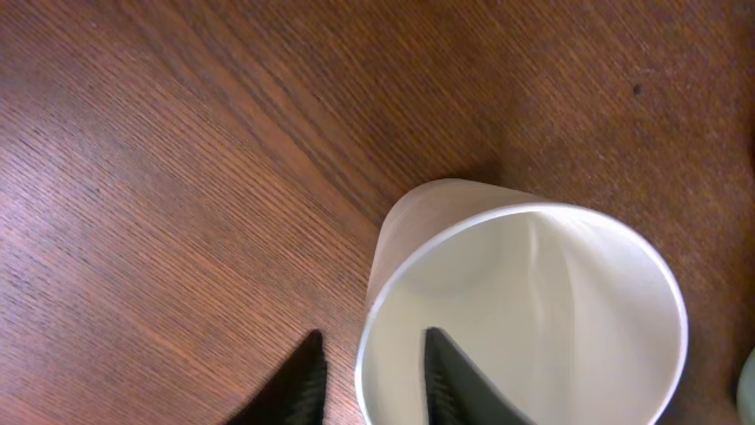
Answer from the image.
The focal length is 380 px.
**Question:** What is the fingertip distance to the cream-coloured cup at (512, 249) in inches? Round it.
**Answer:** 3 inches

